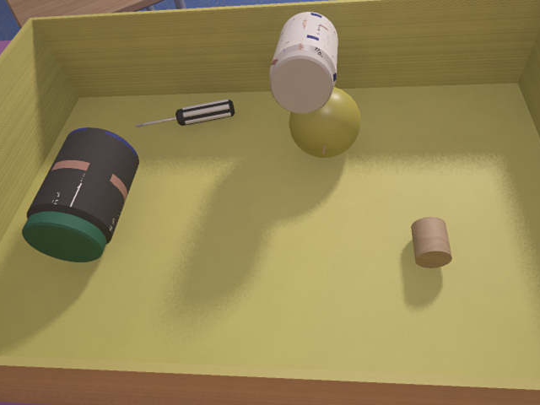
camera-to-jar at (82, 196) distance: 398 millimeters
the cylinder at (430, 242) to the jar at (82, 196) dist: 320 millimeters
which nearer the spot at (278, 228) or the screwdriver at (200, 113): The spot at (278, 228)
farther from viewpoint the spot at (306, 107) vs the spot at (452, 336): The spot at (306, 107)
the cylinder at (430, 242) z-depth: 366 millimeters
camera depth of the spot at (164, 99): 584 millimeters
